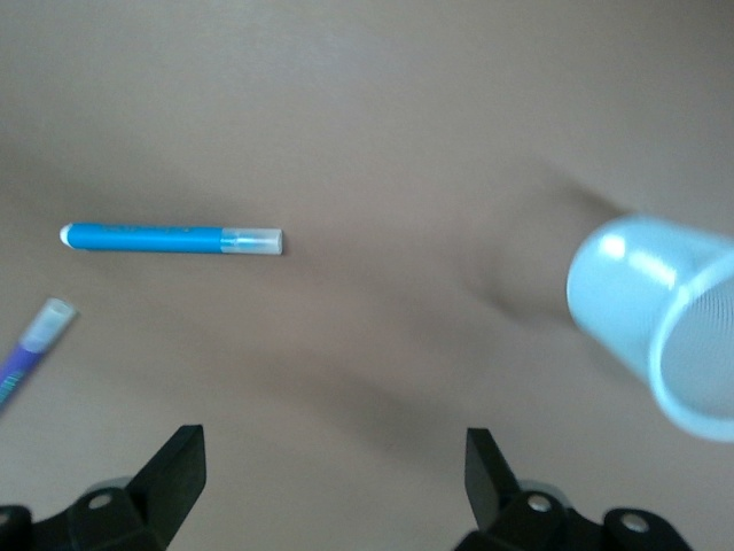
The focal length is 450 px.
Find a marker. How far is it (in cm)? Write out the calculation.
Pixel: (85, 235)
Edges: (60, 235), (281, 242)
Size in the image = sqrt((281 - 60)^2 + (242 - 235)^2) = 221 px
Physical size: about 13.1 cm
Depth = focal length * physical size / size in the image = 450 * 13.1 / 221 = 26.7 cm
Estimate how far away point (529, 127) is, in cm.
25.5
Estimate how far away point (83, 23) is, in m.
0.239
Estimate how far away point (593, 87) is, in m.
0.248
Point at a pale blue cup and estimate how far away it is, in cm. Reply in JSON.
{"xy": [650, 280], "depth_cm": 20.7}
